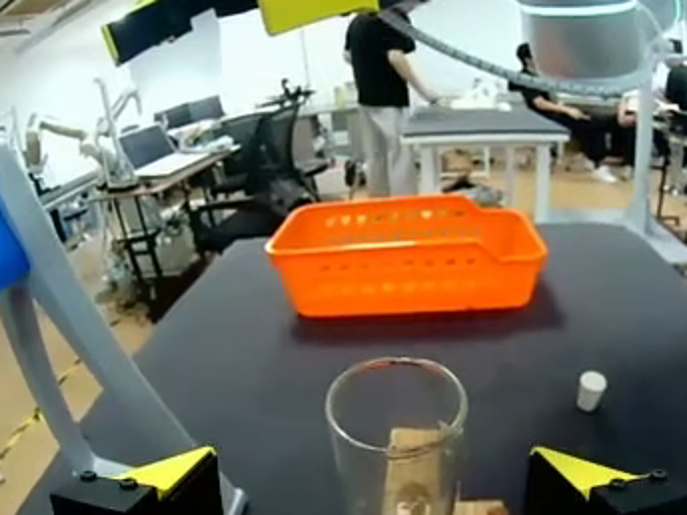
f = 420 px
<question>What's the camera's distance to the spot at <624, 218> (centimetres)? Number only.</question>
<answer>210.7</answer>
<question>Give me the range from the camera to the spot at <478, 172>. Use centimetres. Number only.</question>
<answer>366.6</answer>
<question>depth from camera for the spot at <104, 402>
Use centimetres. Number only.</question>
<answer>37.9</answer>
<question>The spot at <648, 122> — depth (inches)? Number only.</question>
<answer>70.0</answer>
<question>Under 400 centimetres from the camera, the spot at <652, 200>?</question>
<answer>yes</answer>
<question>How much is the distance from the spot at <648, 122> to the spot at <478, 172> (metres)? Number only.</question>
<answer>1.931</answer>
